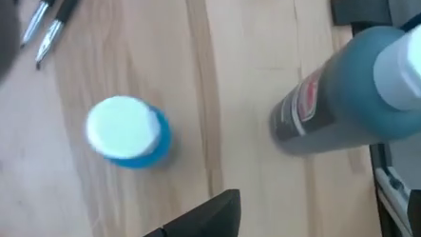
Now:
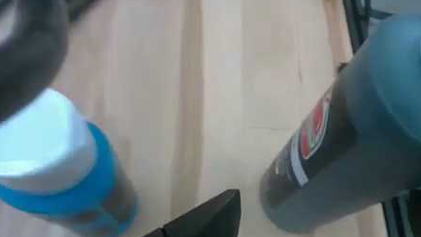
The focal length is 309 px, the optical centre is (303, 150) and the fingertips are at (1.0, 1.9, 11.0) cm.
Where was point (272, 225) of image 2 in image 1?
[280, 152]
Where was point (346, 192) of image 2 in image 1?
[332, 144]
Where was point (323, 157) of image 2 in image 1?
[315, 124]
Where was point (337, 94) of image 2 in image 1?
[322, 85]
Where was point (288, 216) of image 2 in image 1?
[293, 149]
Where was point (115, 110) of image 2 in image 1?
[143, 68]
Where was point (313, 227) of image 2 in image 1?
[312, 154]
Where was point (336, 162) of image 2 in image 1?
[324, 129]
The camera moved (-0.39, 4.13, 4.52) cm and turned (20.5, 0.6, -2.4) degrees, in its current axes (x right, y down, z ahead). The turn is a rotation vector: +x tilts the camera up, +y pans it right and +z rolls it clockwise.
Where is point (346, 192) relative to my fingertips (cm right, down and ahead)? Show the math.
Same point in image 1: (332, 144)
Lens distortion: small
Corrected for the turn = (332, 144) rotated by (-20.5, -0.6, 2.4) degrees = (328, 260)
Shift in y = 260 − 192 = 68 px
Pixels from centre = 260 − 150 = 110 px
Depth = (focal length × move down − pixels from centre × move ahead) / shift = (309 × 4.13 − 110 × 4.52) / 68 = (1276.17 − 497.2) / 68 = 778.97 / 68 = 11.5 cm
Right of the camera = (x − centre x) × depth / focal length = (346 − 303) × 11.5 / 309 = 1.6 cm
Down from the camera = (y − centre y) × depth / focal length = (192 − 150) × 11.5 / 309 = 1.6 cm
Offset = (right, down, depth) − fingertips = (1.6, 1.6, 11.5) − (1.0, 1.9, 11.0) = (0.6, -0.3, 0.5) cm
Would the fingertips close on that exact spot? maybe
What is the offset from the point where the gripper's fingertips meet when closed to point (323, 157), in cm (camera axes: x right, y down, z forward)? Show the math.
Same point in image 1: (315, 124)
Lens distortion: small
Corrected for the turn = (315, 124) rotated by (-20.5, -0.6, 2.4) degrees = (311, 237)
Shift in y = 237 − 157 = 80 px
Pixels from centre = 237 − 150 = 87 px
Depth = (focal length × move down − pixels from centre × move ahead) / shift = (309 × 4.13 − 87 × 4.52) / 80 = (1276.17 − 393.24) / 80 = 882.93 / 80 = 11.0 cm
Right of the camera = (x − centre x) × depth / focal length = (323 − 303) × 11.0 / 309 = 0.7 cm
Down from the camera = (y − centre y) × depth / focal length = (157 − 150) × 11.0 / 309 = 0.2 cm
Offset = (right, down, depth) − fingertips = (0.7, 0.2, 11.0) − (1.0, 1.9, 11.0) = (-0.3, -1.7, 0.0) cm
Would the fingertips close on that exact spot? maybe
